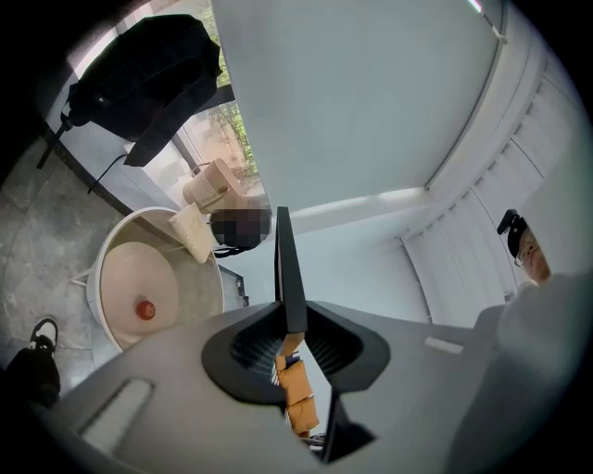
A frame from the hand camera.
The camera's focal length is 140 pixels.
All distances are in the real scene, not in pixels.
The distance of the spot at (195,244) from the spot at (247,293) is about 1.610 m.
In this image, the depth of the spot at (203,155) is roughly 0.677 m.
In this image, the spot at (200,202) is behind the spot at (193,240) by roughly 0.124 m.
The estimated distance from the spot at (203,155) to the spot at (193,240) is 0.560 m.
The estimated distance from the spot at (287,155) to the spot at (211,142) is 0.465 m.
Seen from the camera, the spot at (247,293) lies further off than the spot at (287,155) by about 1.180 m.
Seen from the camera, the spot at (195,244) lies at a depth of 0.473 m.
